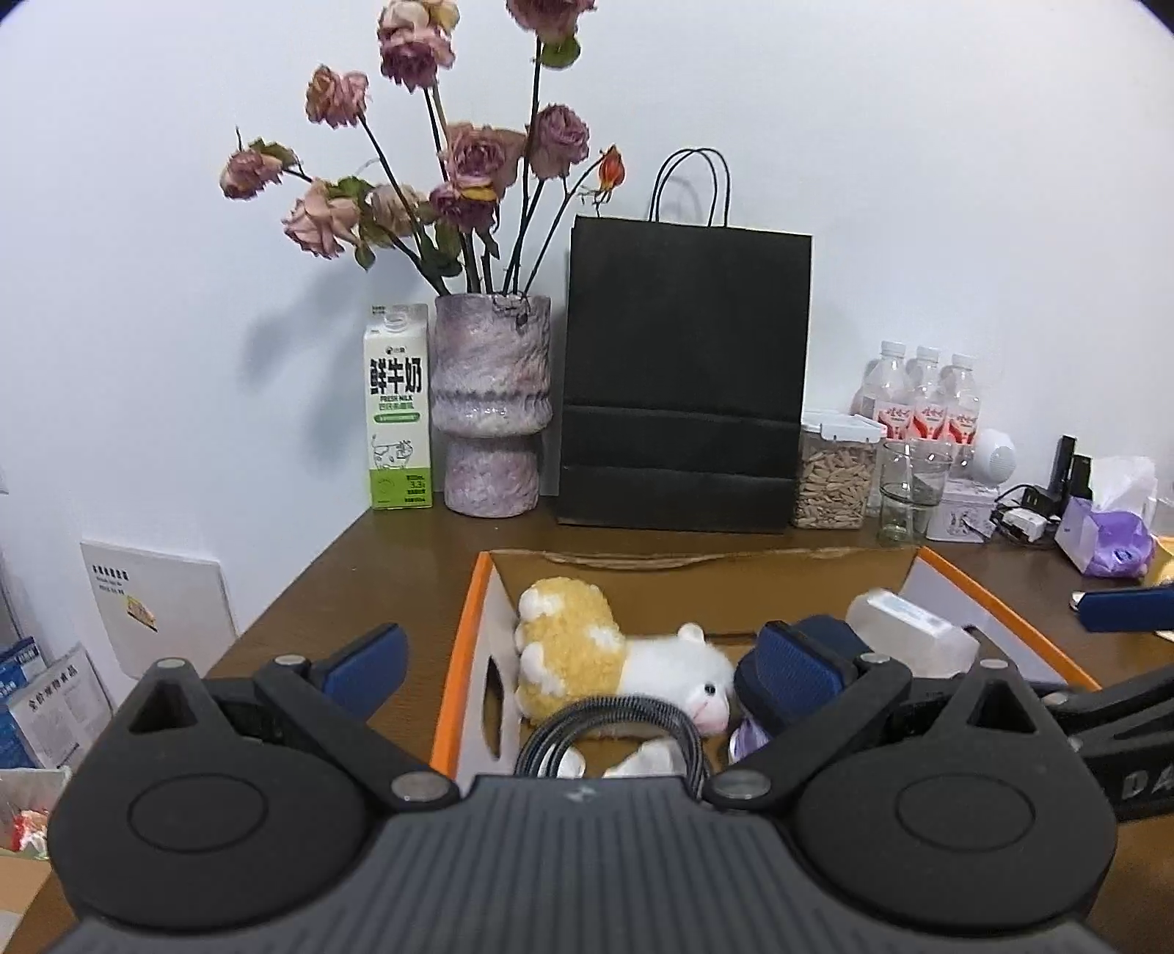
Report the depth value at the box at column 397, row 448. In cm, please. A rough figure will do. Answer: About 60 cm from the camera.
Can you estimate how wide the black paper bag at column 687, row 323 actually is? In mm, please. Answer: Maybe 252 mm.
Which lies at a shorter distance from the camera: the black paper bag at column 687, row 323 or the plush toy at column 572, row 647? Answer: The plush toy is in front.
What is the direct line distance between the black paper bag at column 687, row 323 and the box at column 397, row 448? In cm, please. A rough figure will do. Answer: ~35 cm
